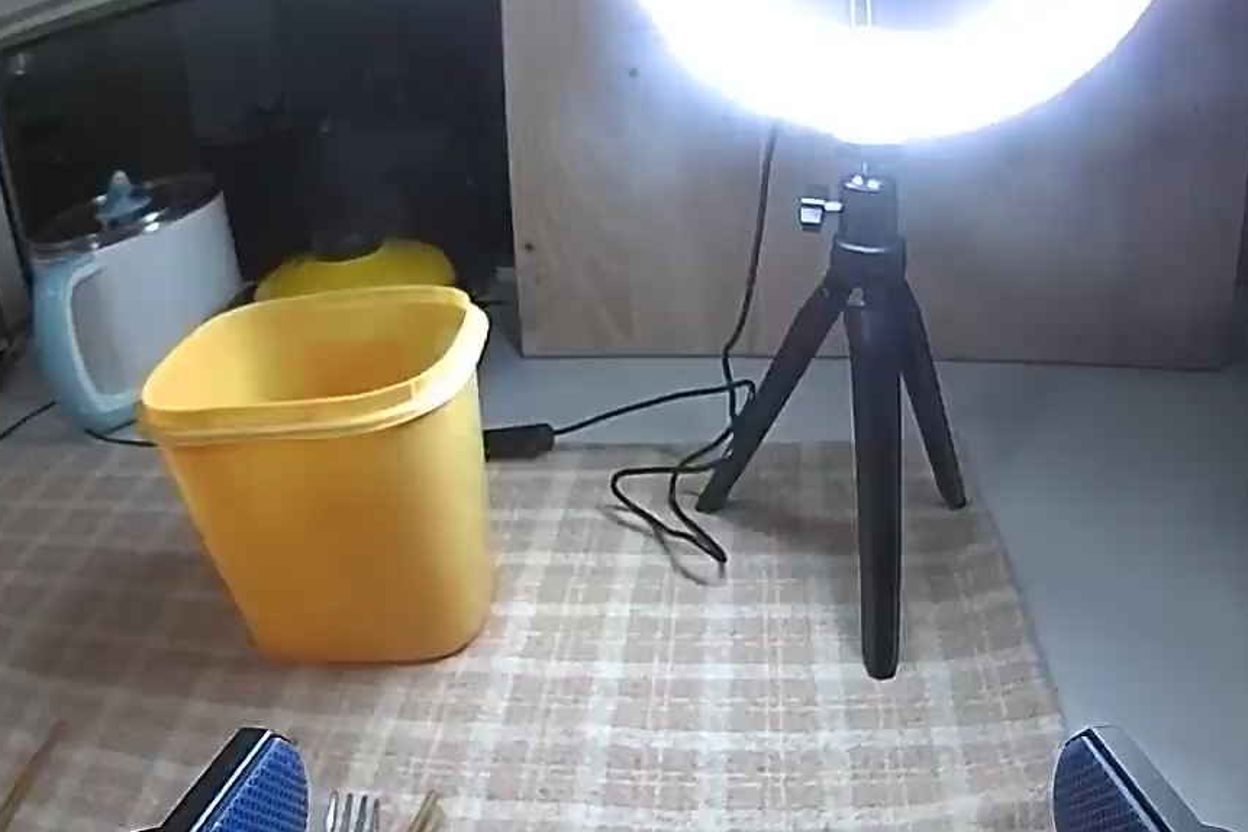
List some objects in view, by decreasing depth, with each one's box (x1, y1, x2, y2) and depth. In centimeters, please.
white electric kettle: [30, 172, 241, 432]; 54.3 cm
yellow plastic container: [138, 287, 493, 662]; 31.5 cm

